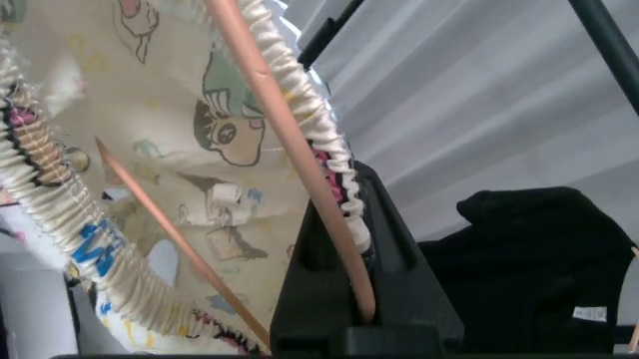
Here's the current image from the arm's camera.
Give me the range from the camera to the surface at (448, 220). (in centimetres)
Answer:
123.1 centimetres.
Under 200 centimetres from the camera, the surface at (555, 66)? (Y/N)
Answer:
Y.
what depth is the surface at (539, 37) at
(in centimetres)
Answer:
93.5 centimetres.
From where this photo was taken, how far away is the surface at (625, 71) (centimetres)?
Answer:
41.3 centimetres.
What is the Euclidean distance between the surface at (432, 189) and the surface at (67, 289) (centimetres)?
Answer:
118.2 centimetres.
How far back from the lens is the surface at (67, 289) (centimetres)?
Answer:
68.6 centimetres.
